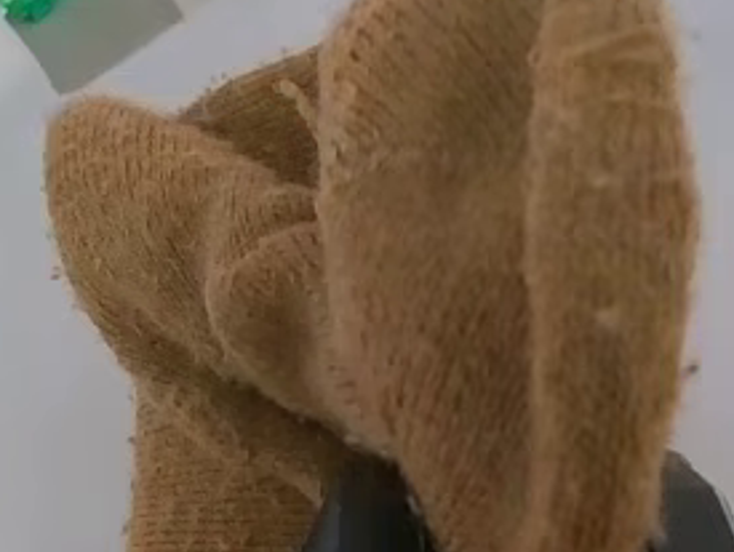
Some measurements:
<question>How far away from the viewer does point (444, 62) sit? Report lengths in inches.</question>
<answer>About 2.8 in</answer>
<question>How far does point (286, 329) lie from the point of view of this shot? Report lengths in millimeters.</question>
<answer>About 85 mm</answer>
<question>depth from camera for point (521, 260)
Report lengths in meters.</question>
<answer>About 0.065 m</answer>
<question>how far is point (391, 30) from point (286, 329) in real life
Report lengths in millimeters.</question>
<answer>About 26 mm</answer>
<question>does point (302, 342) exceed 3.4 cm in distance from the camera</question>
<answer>Yes</answer>
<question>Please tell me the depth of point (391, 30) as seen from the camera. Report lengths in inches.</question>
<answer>About 2.8 in</answer>
